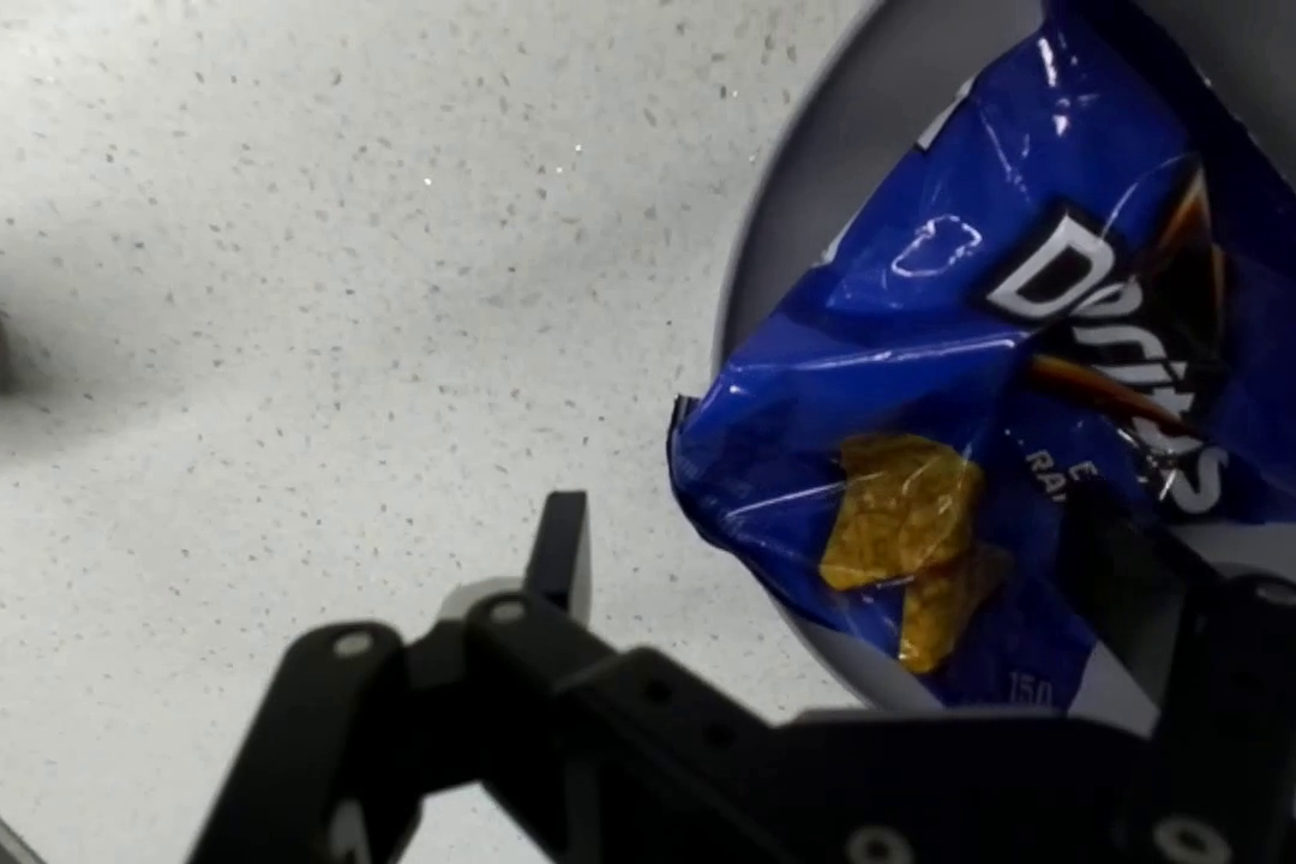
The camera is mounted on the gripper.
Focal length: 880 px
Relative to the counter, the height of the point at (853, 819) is 0.158 meters.
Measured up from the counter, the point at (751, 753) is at 0.151 meters.
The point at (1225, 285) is 0.046 meters above the counter.
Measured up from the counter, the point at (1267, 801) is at 0.151 meters.
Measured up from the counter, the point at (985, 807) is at 0.150 meters.
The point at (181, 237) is 0.000 meters above the counter.
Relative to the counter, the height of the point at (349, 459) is 0.000 meters.
